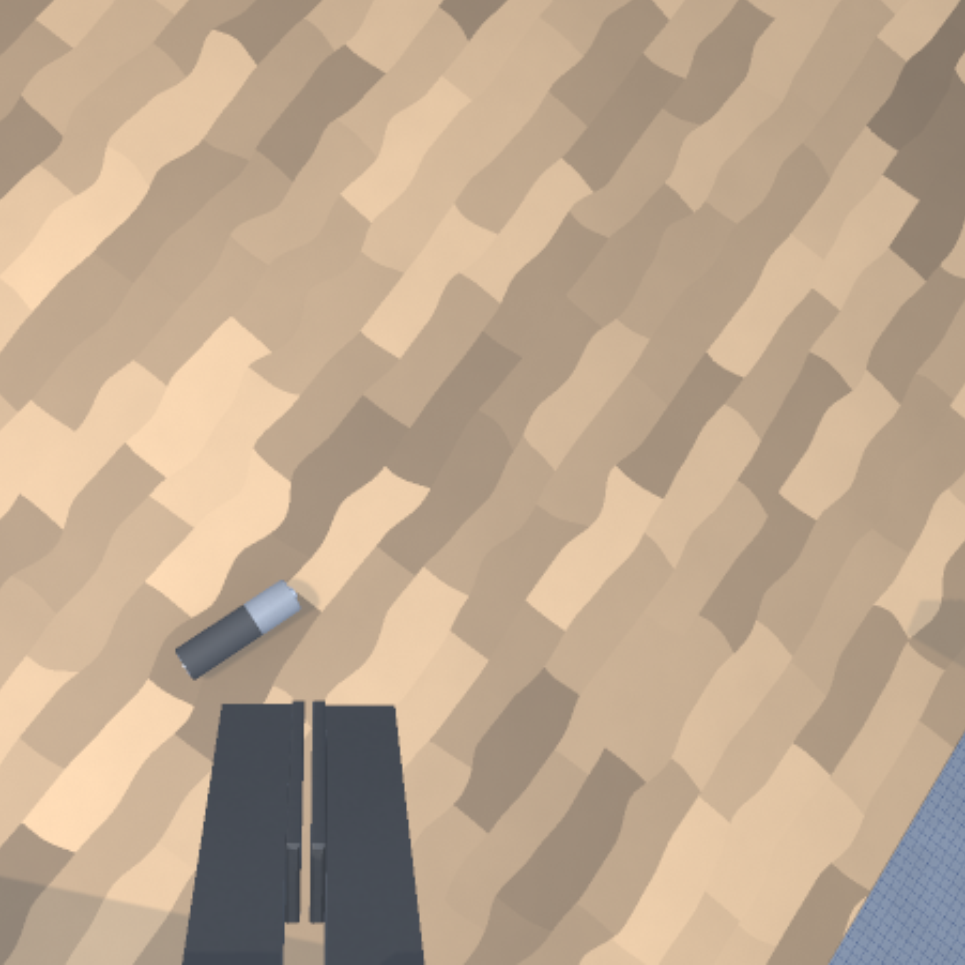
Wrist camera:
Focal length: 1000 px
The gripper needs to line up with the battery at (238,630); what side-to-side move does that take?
left 0.032 m
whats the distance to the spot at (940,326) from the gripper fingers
0.447 m
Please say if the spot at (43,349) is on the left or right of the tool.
left
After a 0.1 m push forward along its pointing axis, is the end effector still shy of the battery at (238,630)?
yes
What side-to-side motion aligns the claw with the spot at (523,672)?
right 0.083 m
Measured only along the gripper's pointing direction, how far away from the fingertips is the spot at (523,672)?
0.246 m
